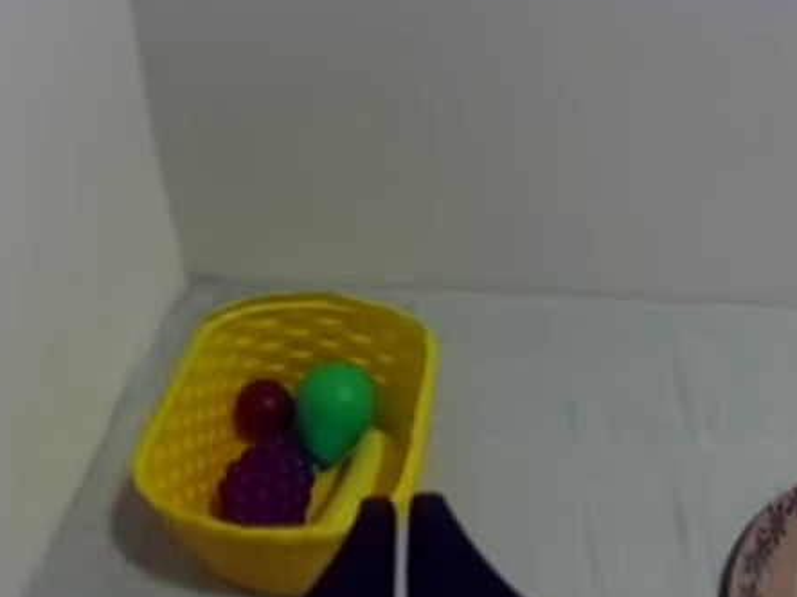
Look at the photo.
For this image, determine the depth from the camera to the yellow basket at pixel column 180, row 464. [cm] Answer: It's about 48 cm away.
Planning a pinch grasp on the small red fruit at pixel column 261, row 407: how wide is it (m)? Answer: About 0.05 m, judging by the image.
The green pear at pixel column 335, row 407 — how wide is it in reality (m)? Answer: 0.07 m or so.
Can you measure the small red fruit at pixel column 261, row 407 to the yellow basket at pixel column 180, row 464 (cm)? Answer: Around 9 cm, point to point.
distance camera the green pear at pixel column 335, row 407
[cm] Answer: 52 cm or so.
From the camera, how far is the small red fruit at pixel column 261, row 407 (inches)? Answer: That's 22 in.
